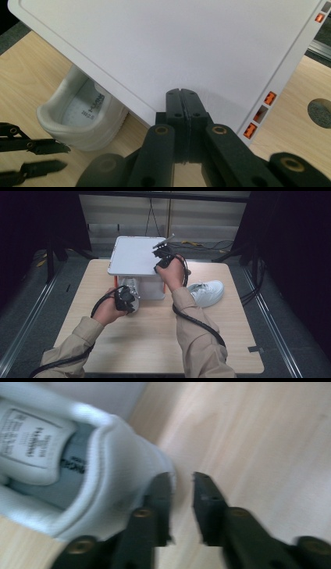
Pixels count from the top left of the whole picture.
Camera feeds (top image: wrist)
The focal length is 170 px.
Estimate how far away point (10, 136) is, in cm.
16.6
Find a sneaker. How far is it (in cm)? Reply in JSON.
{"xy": [83, 117], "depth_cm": 23.1}
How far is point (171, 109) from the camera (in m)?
0.081
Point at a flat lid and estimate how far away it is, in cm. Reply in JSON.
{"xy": [175, 43], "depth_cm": 12.9}
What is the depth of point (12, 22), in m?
1.135
